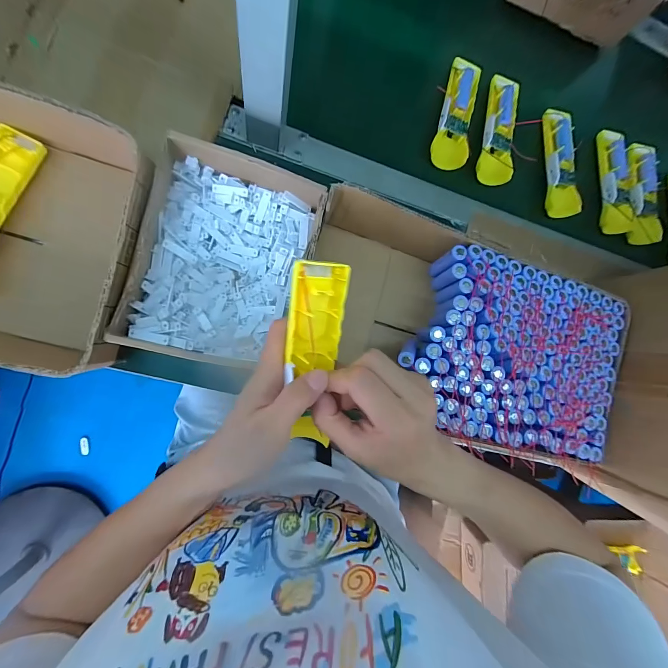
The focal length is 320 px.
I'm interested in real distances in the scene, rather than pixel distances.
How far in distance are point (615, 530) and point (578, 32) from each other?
962 millimetres

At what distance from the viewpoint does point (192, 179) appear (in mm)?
346

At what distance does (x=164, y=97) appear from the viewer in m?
0.377

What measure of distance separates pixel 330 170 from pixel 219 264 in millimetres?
191

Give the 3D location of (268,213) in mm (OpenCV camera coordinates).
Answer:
(-76, -140, 370)

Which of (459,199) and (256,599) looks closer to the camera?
(256,599)

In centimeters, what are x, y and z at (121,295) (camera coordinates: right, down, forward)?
(-20.1, -3.6, 30.2)

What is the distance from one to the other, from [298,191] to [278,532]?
340mm

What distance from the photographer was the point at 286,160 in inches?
15.90

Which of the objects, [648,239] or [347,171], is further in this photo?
[648,239]

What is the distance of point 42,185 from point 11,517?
1039mm

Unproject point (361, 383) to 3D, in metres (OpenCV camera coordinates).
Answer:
(0.019, 0.034, 0.220)

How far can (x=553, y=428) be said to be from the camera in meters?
0.379

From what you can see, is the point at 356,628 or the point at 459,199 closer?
the point at 356,628

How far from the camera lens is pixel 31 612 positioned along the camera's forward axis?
24.5 centimetres

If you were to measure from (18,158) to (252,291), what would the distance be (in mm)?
260

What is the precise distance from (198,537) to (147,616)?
5.3cm

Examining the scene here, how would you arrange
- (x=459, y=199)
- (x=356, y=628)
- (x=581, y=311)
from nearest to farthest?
1. (x=356, y=628)
2. (x=581, y=311)
3. (x=459, y=199)

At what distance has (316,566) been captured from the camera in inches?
9.07

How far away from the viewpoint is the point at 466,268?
0.374m

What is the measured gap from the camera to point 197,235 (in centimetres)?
36.1

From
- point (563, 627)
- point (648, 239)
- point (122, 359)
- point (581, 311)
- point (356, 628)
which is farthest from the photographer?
point (648, 239)

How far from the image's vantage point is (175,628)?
7.49 inches
